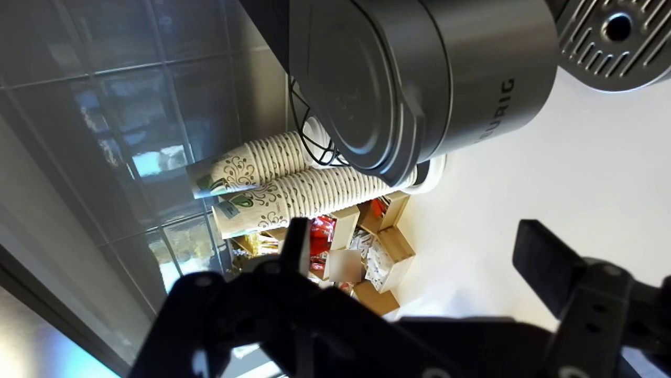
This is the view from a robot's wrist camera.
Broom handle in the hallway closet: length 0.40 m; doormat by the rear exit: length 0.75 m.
For this image, determine the depth of the point at x=650, y=197.
0.421 meters, roughly.
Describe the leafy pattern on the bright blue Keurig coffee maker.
The Keurig coffee maker is plain dark grey, not bright blue, and has no leafy pattern.
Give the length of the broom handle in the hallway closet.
0.40 m
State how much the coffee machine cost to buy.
I can't tell from the photo what the coffee machine cost.
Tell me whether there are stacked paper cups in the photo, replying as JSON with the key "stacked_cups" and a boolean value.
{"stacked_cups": true}
From the camera, how far is the grey chamber lid located at x=350, y=89?
The camera is 0.251 meters from the grey chamber lid located at x=350, y=89.
